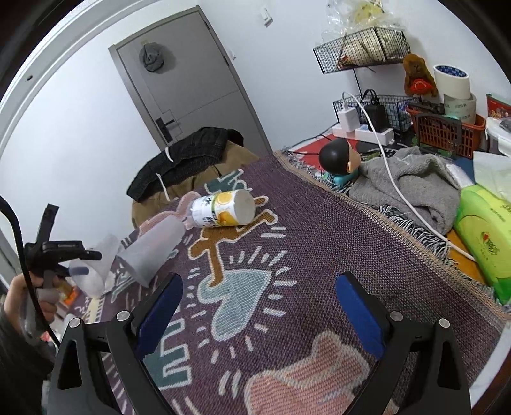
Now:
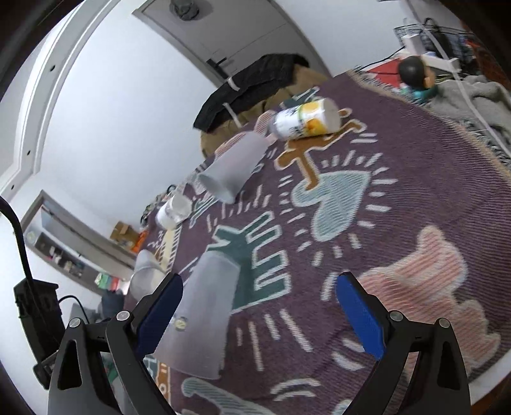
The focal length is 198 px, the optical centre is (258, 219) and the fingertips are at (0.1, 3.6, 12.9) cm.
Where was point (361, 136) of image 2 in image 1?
[272, 229]
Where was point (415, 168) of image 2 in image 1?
[320, 267]
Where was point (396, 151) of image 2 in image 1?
[303, 248]
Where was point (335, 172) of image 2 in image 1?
[239, 270]
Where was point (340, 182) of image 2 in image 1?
[242, 282]
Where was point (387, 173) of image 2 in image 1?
[289, 273]
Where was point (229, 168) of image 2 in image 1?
[146, 252]
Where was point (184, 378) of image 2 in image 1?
out of view
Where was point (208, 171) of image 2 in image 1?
[128, 251]
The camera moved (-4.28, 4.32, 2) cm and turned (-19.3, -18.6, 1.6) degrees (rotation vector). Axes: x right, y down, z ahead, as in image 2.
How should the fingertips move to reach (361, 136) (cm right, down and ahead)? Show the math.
Match in image 1: (272, 229)
Lens distortion: too large to triangulate
Estimated depth ≈ 25.7 cm
Right of the camera ≈ 16.0 cm
Down from the camera ≈ -13.0 cm
From the fingertips = (right, down, depth) - fingertips = (16.0, -13.0, 25.7) - (0.1, 3.6, 12.9) = (15.9, -16.6, 12.8) cm
Would the fingertips close on that exact spot? no
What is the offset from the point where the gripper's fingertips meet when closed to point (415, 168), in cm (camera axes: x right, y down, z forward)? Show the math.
Match in image 1: (320, 267)
Lens distortion: too large to triangulate
Estimated depth ≈ 17.0 cm
Right of the camera ≈ 18.3 cm
Down from the camera ≈ -6.0 cm
From the fingertips = (right, down, depth) - fingertips = (18.3, -6.0, 17.0) - (0.1, 3.6, 12.9) = (18.2, -9.6, 4.1) cm
Would the fingertips close on that exact spot? no
